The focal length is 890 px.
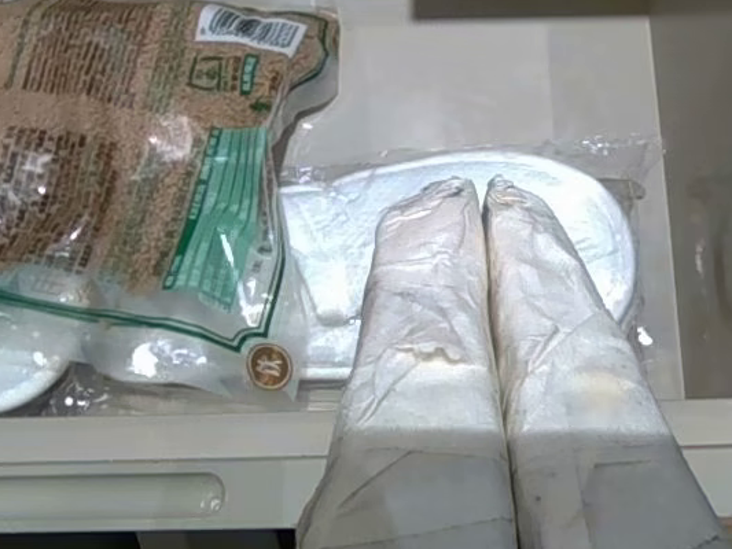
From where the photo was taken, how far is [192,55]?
0.45m

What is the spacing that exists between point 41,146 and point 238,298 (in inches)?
4.95

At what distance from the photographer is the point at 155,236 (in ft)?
1.39

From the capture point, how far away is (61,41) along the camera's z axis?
45.3cm

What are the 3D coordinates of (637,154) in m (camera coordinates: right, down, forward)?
(0.146, -0.064, 0.466)

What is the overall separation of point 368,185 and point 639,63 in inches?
6.57

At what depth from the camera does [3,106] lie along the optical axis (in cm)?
44.3

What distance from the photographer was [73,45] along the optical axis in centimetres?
45.2

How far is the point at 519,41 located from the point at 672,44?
0.09 m

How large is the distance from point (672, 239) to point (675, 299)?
0.105 feet

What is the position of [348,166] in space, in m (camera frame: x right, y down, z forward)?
(-0.009, -0.057, 0.471)

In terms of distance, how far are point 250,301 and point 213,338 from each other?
24 mm

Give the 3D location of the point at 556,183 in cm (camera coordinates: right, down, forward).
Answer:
(9.3, -4.4, 42.2)

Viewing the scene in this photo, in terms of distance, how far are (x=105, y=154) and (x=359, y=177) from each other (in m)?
0.13

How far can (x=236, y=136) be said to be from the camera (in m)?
0.44

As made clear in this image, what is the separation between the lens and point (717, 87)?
1.213 feet

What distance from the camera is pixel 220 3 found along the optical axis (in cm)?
47.0

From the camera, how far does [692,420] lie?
309 mm
